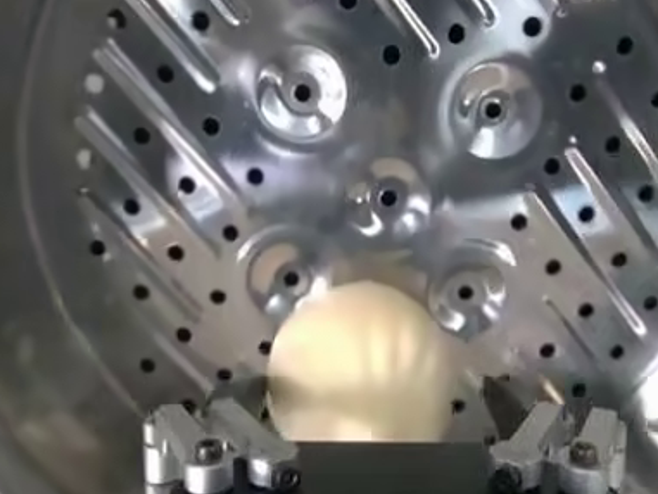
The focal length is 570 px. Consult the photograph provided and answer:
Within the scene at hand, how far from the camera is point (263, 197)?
23.1 cm

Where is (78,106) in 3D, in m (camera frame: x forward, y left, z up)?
(0.221, 0.095, 0.053)

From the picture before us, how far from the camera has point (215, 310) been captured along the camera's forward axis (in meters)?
0.246

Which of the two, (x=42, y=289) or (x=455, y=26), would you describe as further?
(x=42, y=289)

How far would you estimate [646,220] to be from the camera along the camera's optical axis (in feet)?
0.731

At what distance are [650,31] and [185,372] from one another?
22.9 cm

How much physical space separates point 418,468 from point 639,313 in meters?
0.133

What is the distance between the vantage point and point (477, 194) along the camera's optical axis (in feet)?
0.737

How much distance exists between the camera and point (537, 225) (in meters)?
0.226

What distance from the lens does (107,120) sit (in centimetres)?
22.3

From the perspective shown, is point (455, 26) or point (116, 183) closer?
point (455, 26)

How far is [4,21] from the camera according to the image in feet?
0.642

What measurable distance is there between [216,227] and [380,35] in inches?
3.86

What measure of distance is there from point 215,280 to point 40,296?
0.067m

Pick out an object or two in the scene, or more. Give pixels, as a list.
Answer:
- bun (358, 380)

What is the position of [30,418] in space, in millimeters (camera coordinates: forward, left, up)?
(199, 103, -59)

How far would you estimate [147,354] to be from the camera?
249 mm
